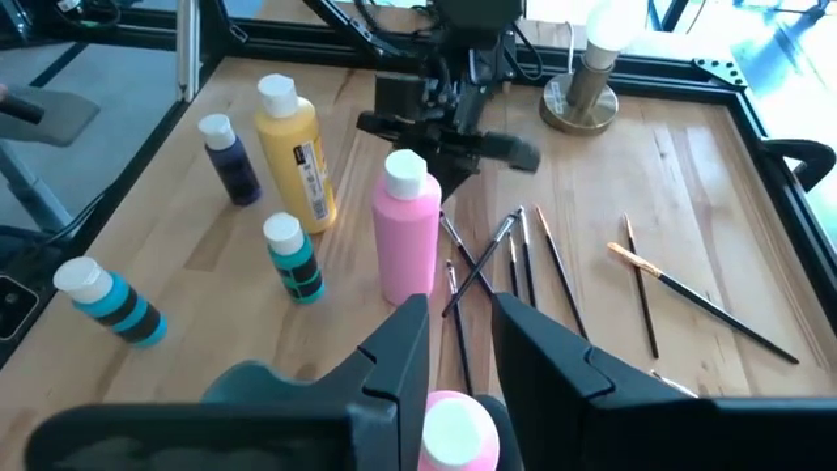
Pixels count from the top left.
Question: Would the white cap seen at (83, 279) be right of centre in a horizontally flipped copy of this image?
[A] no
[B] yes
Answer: B

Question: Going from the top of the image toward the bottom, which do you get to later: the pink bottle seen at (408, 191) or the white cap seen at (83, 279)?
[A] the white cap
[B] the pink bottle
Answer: A

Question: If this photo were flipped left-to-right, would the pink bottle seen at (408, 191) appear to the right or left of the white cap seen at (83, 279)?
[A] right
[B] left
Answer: B

